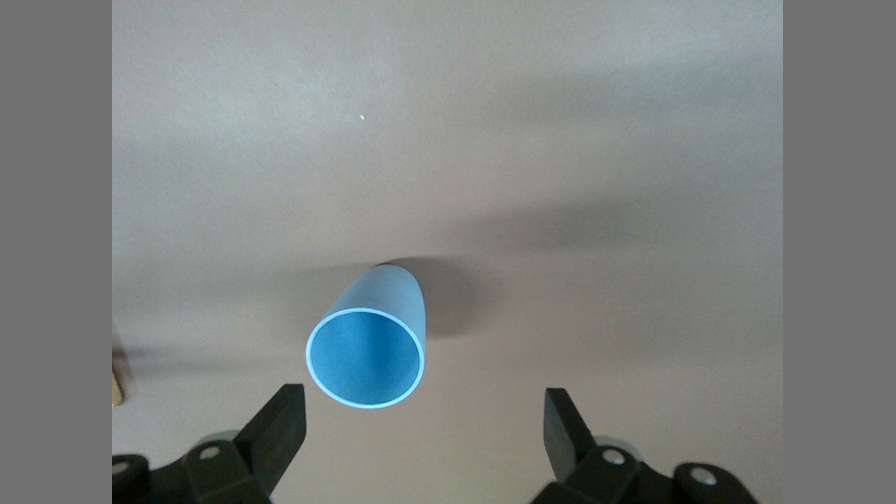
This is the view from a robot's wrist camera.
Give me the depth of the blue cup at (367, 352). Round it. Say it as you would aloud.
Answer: Thirty-three centimetres
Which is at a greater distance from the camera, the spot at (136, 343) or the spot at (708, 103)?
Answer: The spot at (136, 343)
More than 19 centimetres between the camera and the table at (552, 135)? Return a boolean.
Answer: True
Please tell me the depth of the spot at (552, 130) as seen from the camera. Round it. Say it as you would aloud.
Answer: Thirty-one centimetres
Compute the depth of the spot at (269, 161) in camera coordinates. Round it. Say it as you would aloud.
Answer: Thirty-two centimetres
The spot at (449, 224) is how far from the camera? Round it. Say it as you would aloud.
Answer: Thirty-four centimetres
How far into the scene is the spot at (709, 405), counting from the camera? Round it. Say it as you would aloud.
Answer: Forty centimetres
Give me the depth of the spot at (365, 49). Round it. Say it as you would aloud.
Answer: Twenty-nine centimetres
